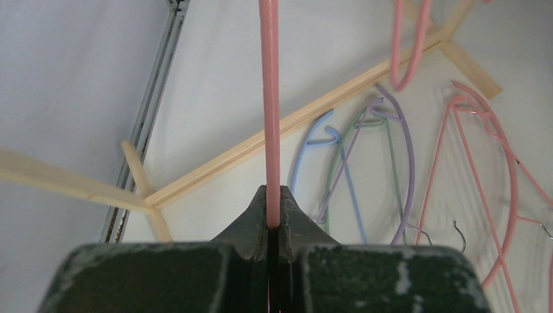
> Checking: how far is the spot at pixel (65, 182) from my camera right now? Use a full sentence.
Relative to the camera, the spot at pixel (65, 182) sits at a depth of 288 mm.
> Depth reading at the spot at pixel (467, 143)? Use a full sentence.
The depth at the spot at pixel (467, 143) is 458 mm.
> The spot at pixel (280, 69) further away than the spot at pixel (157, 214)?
yes
